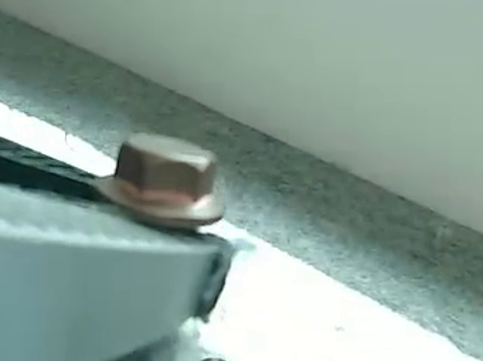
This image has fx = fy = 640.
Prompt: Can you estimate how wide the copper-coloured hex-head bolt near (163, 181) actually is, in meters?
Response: 0.016 m

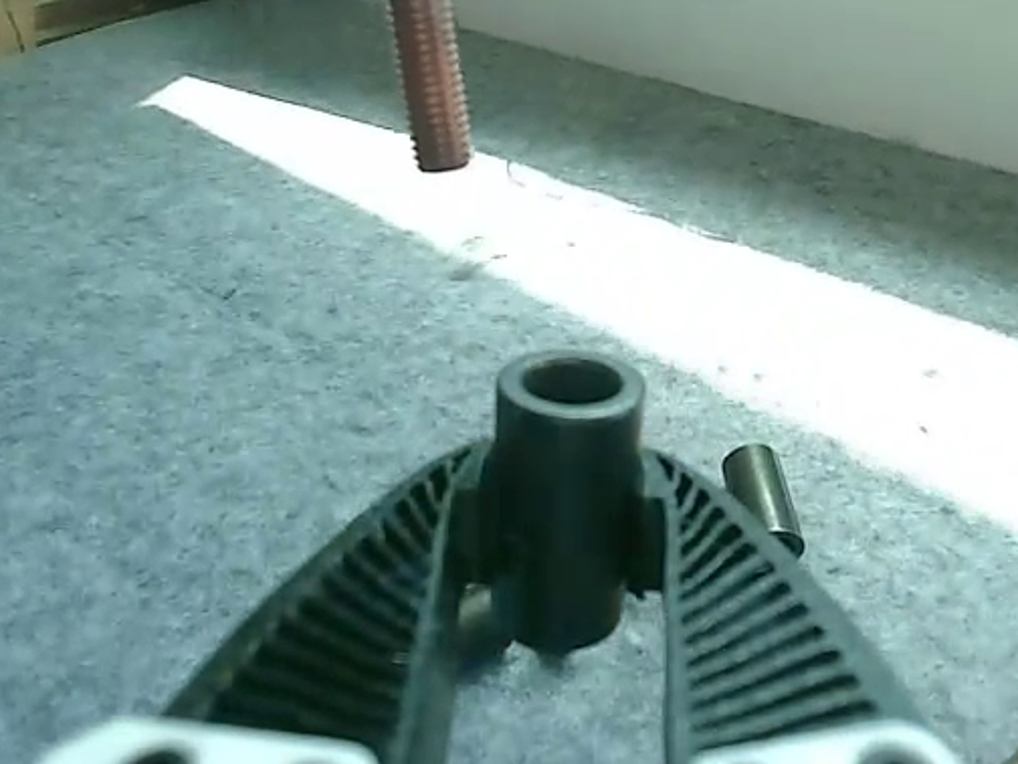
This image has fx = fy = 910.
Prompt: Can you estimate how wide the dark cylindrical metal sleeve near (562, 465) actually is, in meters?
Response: 0.019 m

